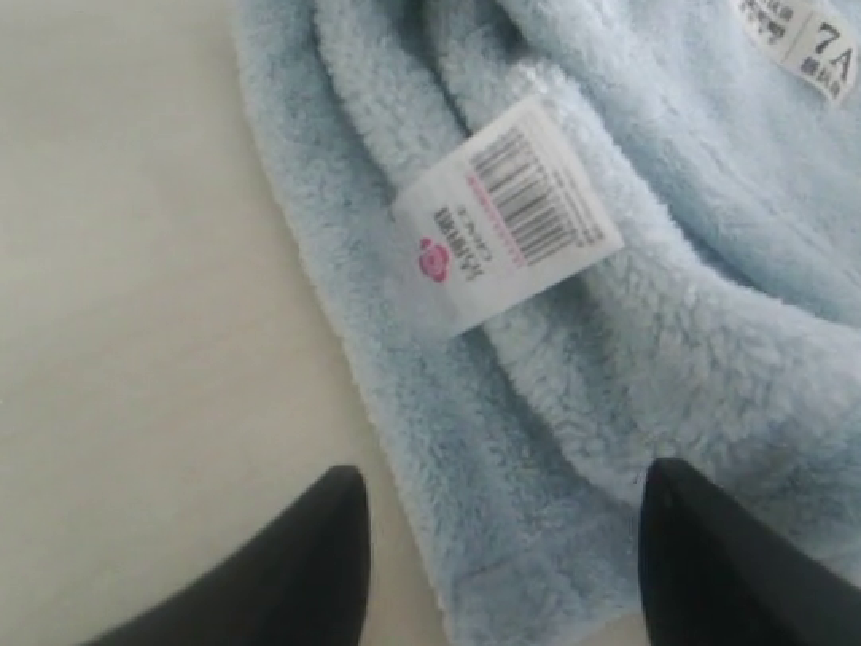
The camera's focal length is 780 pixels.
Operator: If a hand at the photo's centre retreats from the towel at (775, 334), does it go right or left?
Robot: left
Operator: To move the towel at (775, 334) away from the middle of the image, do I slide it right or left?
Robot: right
